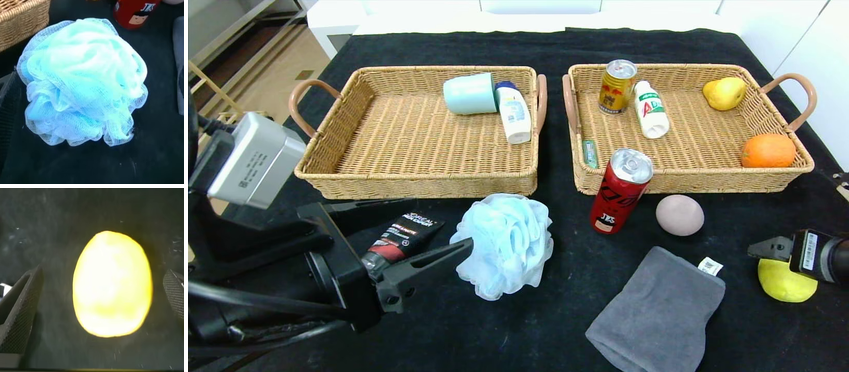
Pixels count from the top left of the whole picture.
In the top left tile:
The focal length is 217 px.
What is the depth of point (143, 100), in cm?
21.1
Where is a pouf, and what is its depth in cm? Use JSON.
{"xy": [86, 78], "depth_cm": 19.5}
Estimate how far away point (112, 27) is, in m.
0.248
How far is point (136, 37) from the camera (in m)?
0.352
